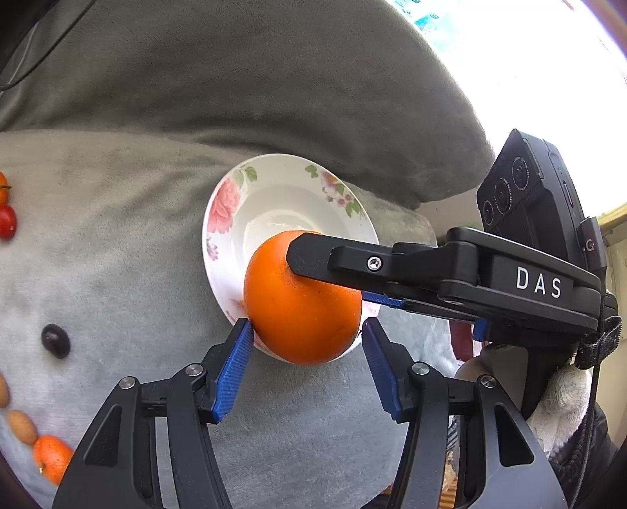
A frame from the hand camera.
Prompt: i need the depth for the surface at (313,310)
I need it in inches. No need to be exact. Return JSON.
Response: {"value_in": 4}

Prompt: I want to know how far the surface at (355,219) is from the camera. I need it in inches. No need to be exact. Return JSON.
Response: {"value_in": 10}

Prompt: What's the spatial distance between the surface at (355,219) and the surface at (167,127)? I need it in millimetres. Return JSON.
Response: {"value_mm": 215}

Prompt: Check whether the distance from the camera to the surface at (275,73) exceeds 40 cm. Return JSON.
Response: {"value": false}

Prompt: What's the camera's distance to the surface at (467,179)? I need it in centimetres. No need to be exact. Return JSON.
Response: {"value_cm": 33}

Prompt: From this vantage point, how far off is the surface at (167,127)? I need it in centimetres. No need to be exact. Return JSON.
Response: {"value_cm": 18}

